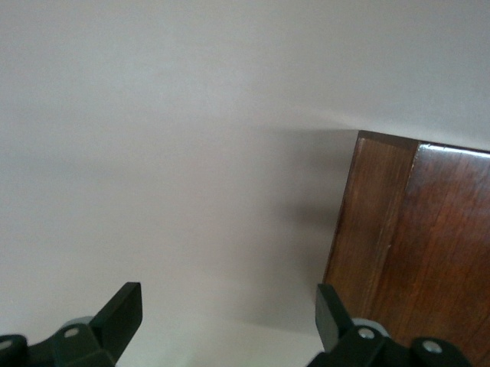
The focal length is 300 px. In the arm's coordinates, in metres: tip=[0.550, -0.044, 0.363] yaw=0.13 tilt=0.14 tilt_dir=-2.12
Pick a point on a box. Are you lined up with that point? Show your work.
Box: at (413, 245)
Where the gripper would land: (259, 181)
Offset right in the image ≈ 0.171 m
Offset up in the image ≈ -0.030 m
Image right, in the arm's axes = (cos(yaw), sin(yaw)) = (cos(0.13), sin(0.13)) = (0.992, 0.130)
Image up, in the arm's axes = (-sin(yaw), cos(yaw)) = (-0.130, 0.992)
Move = offset right · image right + offset up · image up = 0.171 · (0.992, 0.130) + (-0.030) · (-0.130, 0.992) = (0.174, -0.008) m
Target = tip + move = (0.550, -0.044) + (0.174, -0.008) = (0.724, -0.052) m
Length of the move = √(0.174² + (-0.008)²) = 0.174 m
Lined up (within 0.02 m)? 0.174 ≥ 0.02, so no
